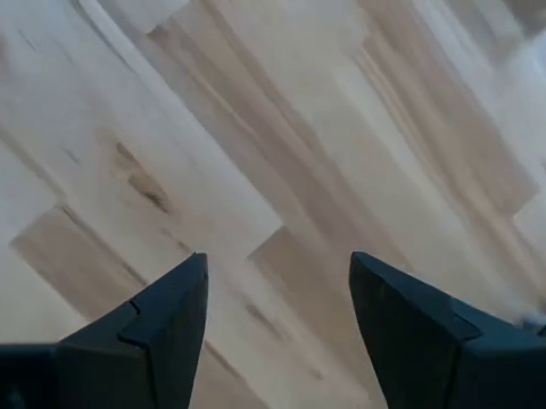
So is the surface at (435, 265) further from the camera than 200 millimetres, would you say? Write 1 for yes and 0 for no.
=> 1
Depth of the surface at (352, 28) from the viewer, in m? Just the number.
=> 0.247
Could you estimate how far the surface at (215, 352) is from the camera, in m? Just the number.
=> 0.233
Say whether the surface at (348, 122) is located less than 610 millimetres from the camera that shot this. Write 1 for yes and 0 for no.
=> 1
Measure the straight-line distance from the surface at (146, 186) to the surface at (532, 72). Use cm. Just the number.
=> 28.5
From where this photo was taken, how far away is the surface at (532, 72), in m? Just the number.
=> 0.280
